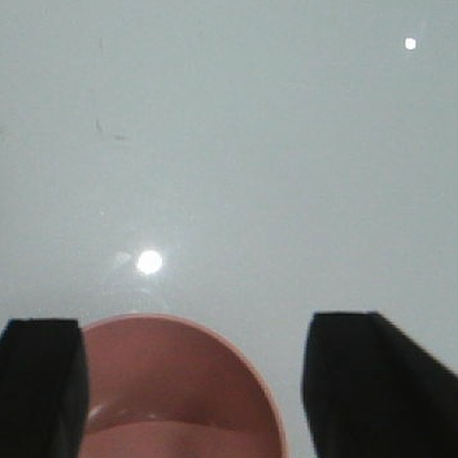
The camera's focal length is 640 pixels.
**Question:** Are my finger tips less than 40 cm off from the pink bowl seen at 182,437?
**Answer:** yes

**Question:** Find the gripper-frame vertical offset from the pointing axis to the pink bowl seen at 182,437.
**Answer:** 17.1 cm down

